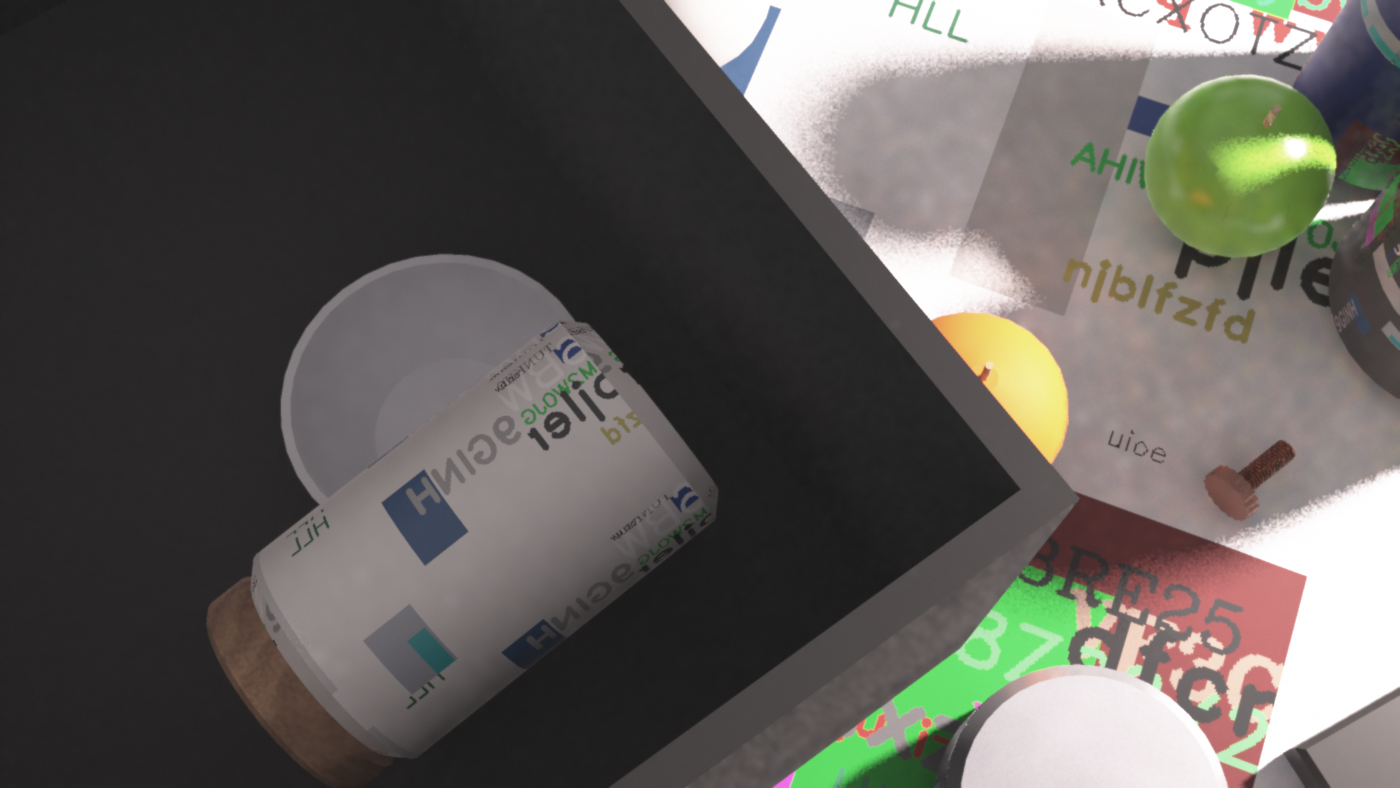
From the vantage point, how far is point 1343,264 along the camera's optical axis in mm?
541

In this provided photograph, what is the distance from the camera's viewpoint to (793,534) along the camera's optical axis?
20.60 inches

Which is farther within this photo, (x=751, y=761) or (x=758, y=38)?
(x=758, y=38)

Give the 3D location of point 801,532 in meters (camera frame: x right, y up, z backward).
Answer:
(0.034, -0.046, -0.524)

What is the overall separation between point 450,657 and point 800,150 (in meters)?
0.25

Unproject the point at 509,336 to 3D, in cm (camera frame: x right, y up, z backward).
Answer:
(-6.5, 2.0, -53.4)

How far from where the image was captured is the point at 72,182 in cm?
56.9

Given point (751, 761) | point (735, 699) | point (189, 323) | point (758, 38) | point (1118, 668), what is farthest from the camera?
point (758, 38)

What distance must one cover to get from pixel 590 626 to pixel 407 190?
174mm

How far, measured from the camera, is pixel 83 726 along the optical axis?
0.50 metres

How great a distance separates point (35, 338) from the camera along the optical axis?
54.7 centimetres

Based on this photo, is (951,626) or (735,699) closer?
(735,699)

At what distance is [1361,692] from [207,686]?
1.224ft

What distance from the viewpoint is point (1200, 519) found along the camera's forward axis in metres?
0.53

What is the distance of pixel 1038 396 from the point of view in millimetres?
486

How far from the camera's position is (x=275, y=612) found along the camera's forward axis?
0.41 meters

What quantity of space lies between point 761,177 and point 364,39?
0.26 metres
